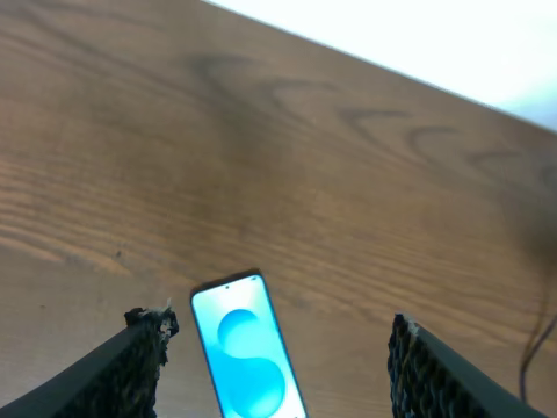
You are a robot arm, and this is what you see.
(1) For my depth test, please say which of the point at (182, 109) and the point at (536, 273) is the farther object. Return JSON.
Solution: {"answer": "point at (536, 273)"}
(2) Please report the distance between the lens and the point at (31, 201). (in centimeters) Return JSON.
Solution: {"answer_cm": 35.2}
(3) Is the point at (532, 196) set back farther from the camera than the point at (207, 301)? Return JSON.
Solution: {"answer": true}
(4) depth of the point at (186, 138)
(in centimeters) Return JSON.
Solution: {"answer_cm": 41.7}
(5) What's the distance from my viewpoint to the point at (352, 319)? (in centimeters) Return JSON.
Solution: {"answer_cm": 41.0}
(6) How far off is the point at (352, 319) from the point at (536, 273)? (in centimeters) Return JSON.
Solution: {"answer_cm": 29.2}
